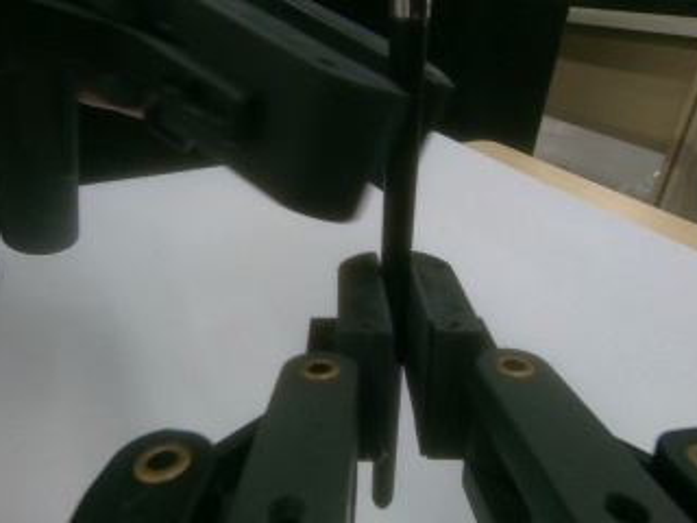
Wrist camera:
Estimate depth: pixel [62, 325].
290 mm
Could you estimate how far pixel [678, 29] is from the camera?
1323 mm
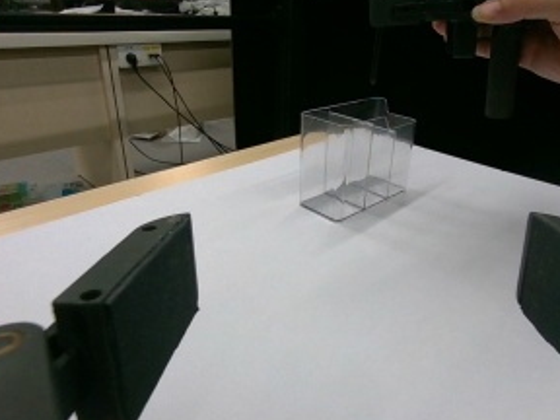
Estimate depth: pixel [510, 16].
280 mm
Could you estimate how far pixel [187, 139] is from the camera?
1856 mm
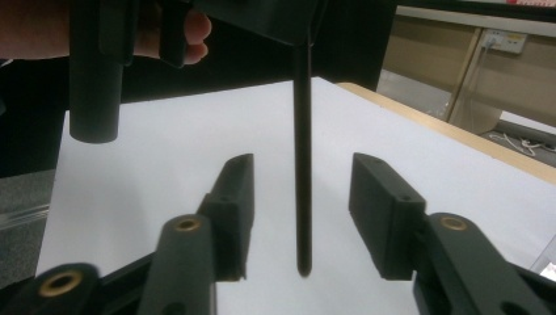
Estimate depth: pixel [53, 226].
253 mm
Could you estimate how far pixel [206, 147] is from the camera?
371 mm
